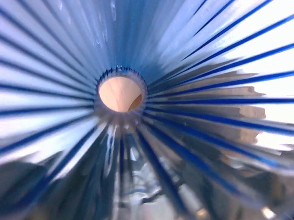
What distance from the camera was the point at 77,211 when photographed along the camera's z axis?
2.9 centimetres

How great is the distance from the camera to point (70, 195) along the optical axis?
0.03 metres

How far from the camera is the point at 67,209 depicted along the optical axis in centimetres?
2.9

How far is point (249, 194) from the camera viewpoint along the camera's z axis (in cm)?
3.0

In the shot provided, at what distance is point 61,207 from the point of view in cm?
3.1
